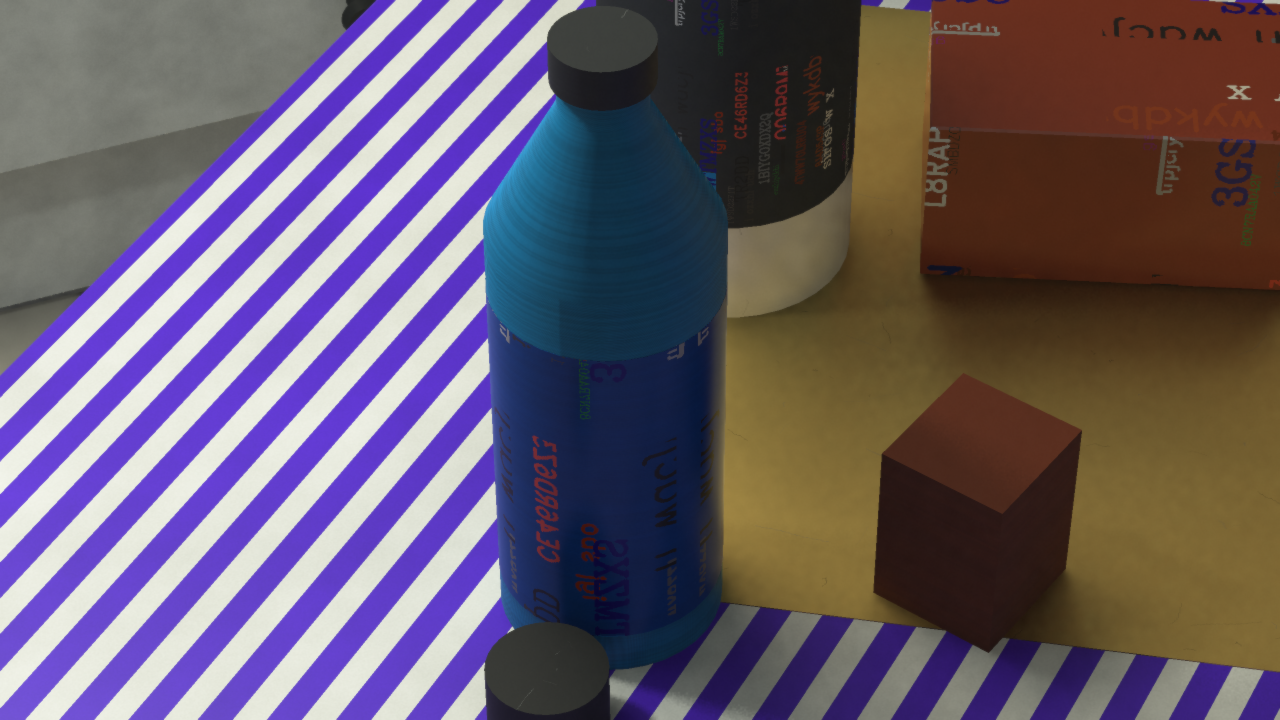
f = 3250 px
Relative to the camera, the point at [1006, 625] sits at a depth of 1.00 meters.
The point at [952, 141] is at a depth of 1.09 meters.
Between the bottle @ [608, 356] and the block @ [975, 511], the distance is 0.13 meters.
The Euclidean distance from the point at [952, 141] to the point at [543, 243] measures 0.24 meters.
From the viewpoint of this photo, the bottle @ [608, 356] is 0.91 meters away.
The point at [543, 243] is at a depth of 0.90 meters.
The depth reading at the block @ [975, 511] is 0.97 meters.
